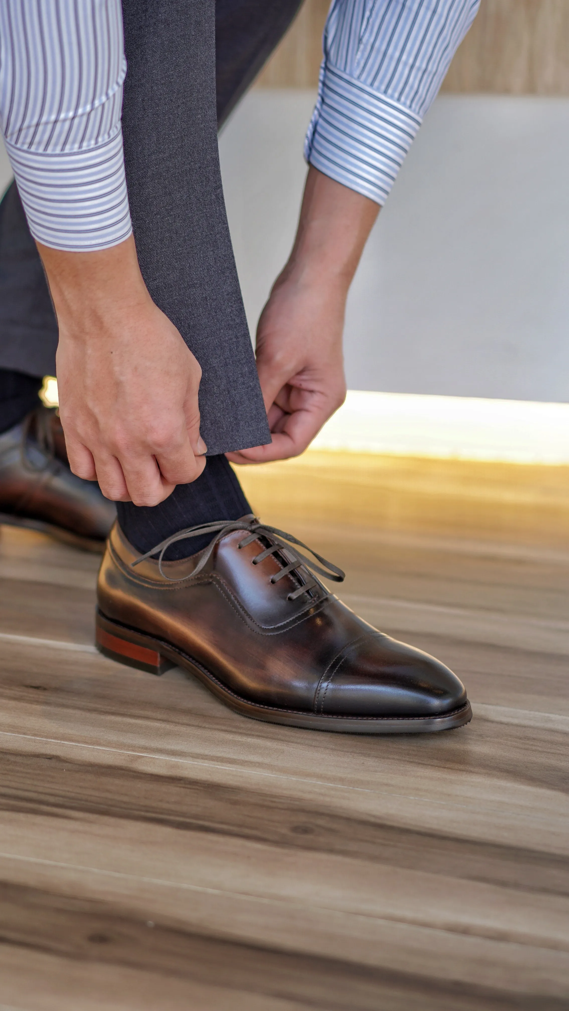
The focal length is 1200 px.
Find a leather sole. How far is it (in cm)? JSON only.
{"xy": [171, 657], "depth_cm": 86.0}
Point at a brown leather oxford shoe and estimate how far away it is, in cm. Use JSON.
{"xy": [267, 635], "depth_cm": 80.7}
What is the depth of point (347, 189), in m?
0.941
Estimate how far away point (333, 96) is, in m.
0.949
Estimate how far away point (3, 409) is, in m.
1.143
